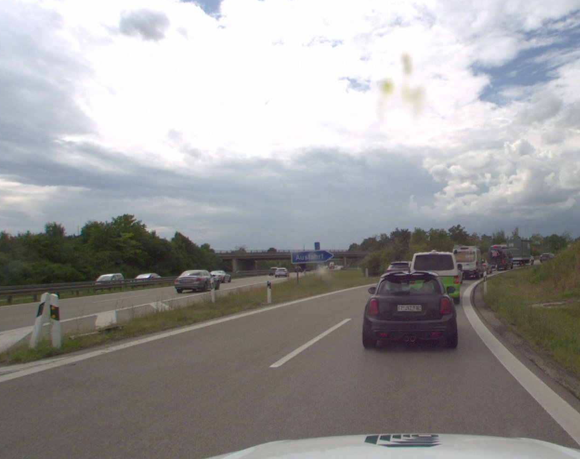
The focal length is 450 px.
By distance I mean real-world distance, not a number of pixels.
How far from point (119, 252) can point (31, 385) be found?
80614 mm

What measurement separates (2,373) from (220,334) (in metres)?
3.99

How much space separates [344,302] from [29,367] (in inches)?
468

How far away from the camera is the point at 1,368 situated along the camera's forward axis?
8.13 m

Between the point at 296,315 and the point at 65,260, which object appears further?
the point at 65,260

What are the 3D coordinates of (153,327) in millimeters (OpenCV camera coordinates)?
(-3145, 2390, 11961)

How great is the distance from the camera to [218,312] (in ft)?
48.9

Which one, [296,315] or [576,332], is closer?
[576,332]

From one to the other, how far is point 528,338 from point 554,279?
50.0 feet

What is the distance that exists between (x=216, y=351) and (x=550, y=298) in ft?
42.3

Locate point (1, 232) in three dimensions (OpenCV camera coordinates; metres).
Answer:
(-34.10, 0.73, 65.90)

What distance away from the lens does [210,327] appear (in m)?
12.0

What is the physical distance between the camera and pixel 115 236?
88275 mm

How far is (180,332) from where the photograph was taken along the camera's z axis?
1135cm

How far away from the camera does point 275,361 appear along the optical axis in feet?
24.2

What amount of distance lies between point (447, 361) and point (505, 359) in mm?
919

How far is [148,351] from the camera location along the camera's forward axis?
8.96 m

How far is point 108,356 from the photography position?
8.70 m

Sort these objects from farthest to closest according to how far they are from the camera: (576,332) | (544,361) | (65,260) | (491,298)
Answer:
(65,260) > (491,298) > (576,332) > (544,361)

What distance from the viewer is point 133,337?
35.1 ft

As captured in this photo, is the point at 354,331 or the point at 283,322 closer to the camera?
the point at 354,331

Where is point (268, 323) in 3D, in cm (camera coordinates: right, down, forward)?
(-47, 249, 1232)

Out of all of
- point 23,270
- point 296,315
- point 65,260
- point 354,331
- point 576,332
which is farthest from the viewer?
point 65,260
